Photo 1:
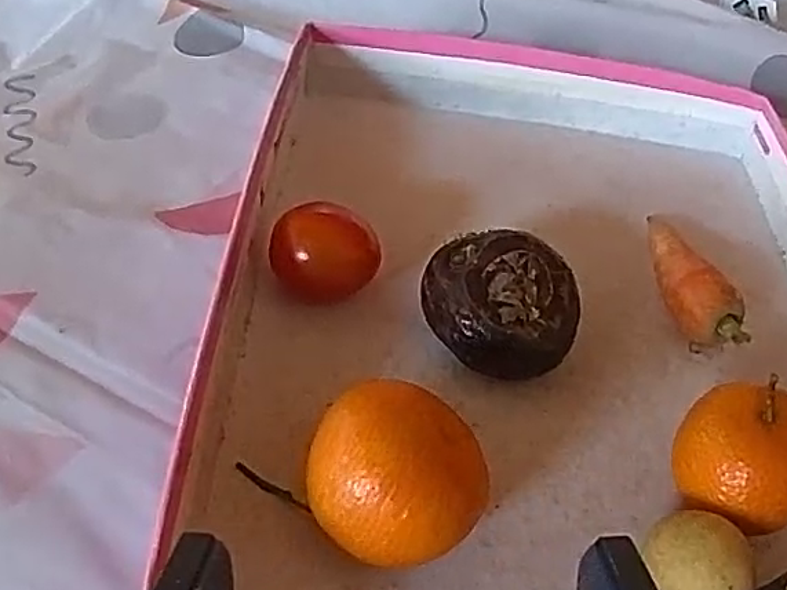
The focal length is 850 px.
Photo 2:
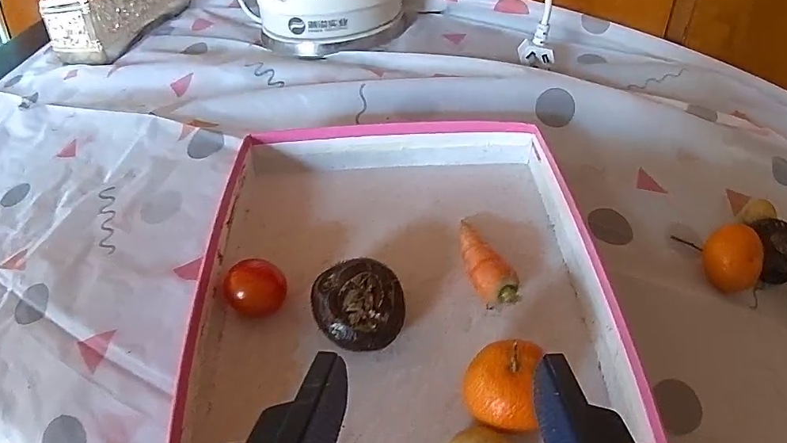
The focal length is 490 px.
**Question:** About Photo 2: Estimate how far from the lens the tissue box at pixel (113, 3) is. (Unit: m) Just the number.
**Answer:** 0.413

